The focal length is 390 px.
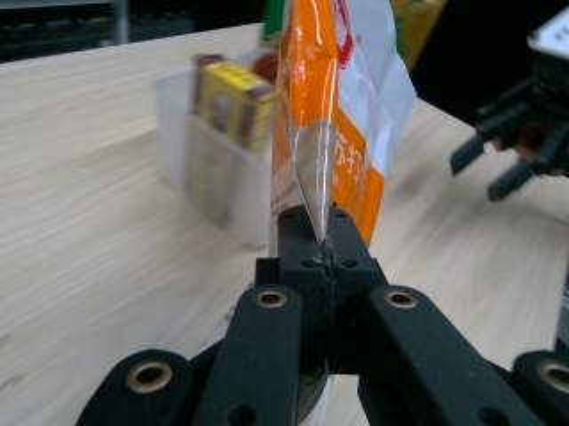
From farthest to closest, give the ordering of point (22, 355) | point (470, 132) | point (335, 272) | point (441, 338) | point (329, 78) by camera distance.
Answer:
point (470, 132) → point (22, 355) → point (329, 78) → point (335, 272) → point (441, 338)

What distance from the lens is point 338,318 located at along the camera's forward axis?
0.271ft

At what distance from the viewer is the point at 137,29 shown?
2.091 m

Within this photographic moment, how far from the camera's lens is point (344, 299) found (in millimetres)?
82

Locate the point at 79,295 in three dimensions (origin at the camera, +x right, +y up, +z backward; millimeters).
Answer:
(-136, -55, -252)

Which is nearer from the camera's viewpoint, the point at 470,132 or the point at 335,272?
the point at 335,272

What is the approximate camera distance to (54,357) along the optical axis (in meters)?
0.222

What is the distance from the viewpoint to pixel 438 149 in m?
0.530

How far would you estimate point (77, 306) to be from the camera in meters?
0.247

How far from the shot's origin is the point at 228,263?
0.992 ft

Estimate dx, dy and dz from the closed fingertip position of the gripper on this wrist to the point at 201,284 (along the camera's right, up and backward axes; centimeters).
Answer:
(-6.9, -4.6, -17.0)

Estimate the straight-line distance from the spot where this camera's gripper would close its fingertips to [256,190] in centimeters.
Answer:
15.9

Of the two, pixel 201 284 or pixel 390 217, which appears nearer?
pixel 201 284

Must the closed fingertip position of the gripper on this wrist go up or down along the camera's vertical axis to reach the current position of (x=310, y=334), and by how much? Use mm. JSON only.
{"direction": "down", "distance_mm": 18}

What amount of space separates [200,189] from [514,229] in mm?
354

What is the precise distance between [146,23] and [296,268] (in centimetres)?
247.4

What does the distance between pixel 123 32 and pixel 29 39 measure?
43.5 cm

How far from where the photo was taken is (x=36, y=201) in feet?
0.975

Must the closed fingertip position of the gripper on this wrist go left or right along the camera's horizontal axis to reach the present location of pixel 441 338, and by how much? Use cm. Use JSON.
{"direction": "right", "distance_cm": 1.8}

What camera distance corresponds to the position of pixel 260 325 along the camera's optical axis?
0.064m

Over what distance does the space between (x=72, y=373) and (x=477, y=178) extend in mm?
487

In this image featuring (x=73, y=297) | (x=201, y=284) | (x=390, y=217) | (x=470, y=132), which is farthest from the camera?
(x=470, y=132)

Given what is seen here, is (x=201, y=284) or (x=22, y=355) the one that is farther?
(x=201, y=284)

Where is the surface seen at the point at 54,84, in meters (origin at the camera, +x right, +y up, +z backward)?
(-0.253, 0.141, -0.416)

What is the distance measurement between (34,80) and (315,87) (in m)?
0.429

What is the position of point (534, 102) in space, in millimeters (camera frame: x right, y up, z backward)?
(224, 100, -347)
